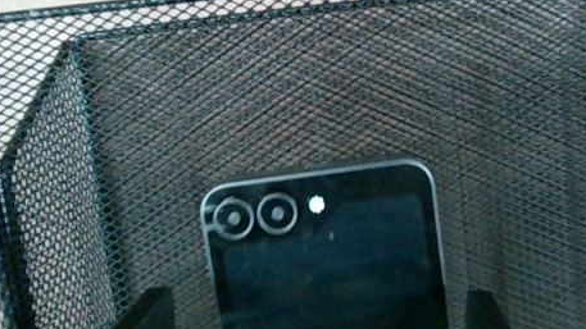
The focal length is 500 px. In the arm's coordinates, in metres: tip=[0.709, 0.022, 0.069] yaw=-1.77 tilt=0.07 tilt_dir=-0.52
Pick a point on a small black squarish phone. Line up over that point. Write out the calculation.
Small black squarish phone: at (328, 314)
Going straight down, the gripper lands at: (324, 302)
Offset right in the image ~ 0.002 m
Offset up in the image ~ 0.001 m
Image right, in the arm's axes = (cos(yaw), sin(yaw)) = (cos(-1.77), sin(-1.77)) = (-0.198, -0.980)
Image up, in the arm's axes = (-sin(yaw), cos(yaw)) = (0.980, -0.198)
Move = offset right * image right + offset up * image up = 0.002 * (-0.198, -0.980) + 0.001 * (0.980, -0.198) = (0.001, -0.002) m
Target = tip + move = (0.709, 0.022) + (0.001, -0.002) = (0.710, 0.020) m
Length of the move = sqrt(0.001**2 + (-0.002)**2) = 0.002 m
Lined up to begin with (within 0.02 m)? 0.002 < 0.02, so yes
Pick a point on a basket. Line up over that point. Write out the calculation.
Basket: at (328, 71)
Going straight down, the gripper lands at: (324, 302)
Offset right in the image ~ 0.000 m
Offset up in the image ~ 0.080 m
Image right, in the arm's axes = (cos(yaw), sin(yaw)) = (cos(-1.77), sin(-1.77)) = (-0.198, -0.980)
Image up, in the arm's axes = (-sin(yaw), cos(yaw)) = (0.980, -0.198)
Move = offset right * image right + offset up * image up = 0.000 * (-0.198, -0.980) + 0.080 * (0.980, -0.198) = (0.078, -0.016) m
Target = tip + move = (0.709, 0.022) + (0.078, -0.016) = (0.787, 0.006) m
Length of the move = sqrt(0.078**2 + (-0.016)**2) = 0.080 m
Lined up to begin with (within 0.02 m)? 0.080 >= 0.02, so no
